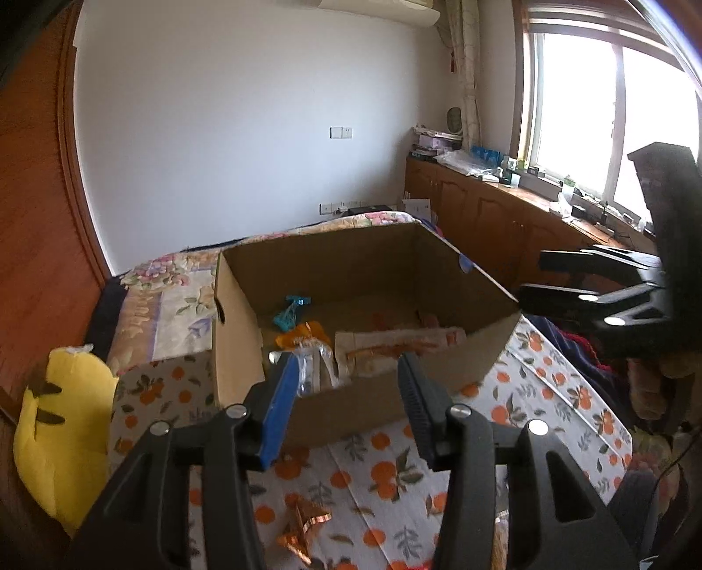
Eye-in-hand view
Q1. Where along the depth axis is the spot at pixel x=284, y=124, counting from the camera? In feet, please.
A1. 5.1 ft

Q2. I need to know: is the spot at pixel x=515, y=179 nearer the camera than the spot at pixel x=531, y=226 is? (Y/N)
A2. N

Q3. camera to the spot at pixel x=180, y=351 distance pls
In feet, please.
A3. 2.0 ft

Q4. How far off is the spot at pixel x=325, y=120 from whoever took this picture? In feet, please.
A4. 5.4 ft

Q5. Compute the depth of the spot at pixel x=286, y=306 in camera coordinates. In feet, please.
A5. 1.3 ft

Q6. Please report the distance between the lens and the spot at pixel x=497, y=220. In feet, please.
A6. 4.6 ft

Q7. how far the spot at pixel x=284, y=124 from the spot at pixel x=286, y=306
In feet, please.
A7. 5.5 ft

